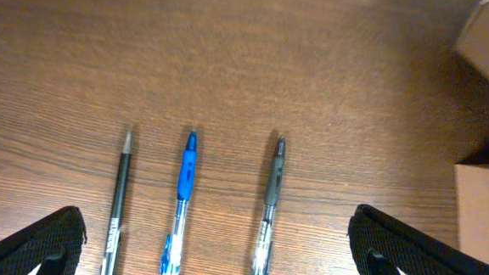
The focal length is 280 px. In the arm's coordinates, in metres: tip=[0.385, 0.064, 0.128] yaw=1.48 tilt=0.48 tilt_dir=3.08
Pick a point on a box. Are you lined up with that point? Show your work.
Box: pixel (474, 44)
Spot straight below the gripper: (222, 166)
Error right in the picture ≈ 0.193 m
Error up in the picture ≈ 0.098 m
Picture right, in the arm's axes = (cos(yaw), sin(yaw)) = (cos(1.48), sin(1.48)) = (0.091, 0.996)
Picture up, in the arm's axes = (-sin(yaw), cos(yaw)) = (-0.996, 0.091)
Move = error right · picture right + error up · picture up = 0.193 · (0.091, 0.996) + 0.098 · (-0.996, 0.091) = (-0.080, 0.201) m
Goal = tip + move = (0.385, 0.064) + (-0.080, 0.201) = (0.305, 0.265) m
Distance to move = √((-0.080)² + 0.201²) = 0.216 m
Lined up (within 0.02 m)? 0.216 ≥ 0.02, so no
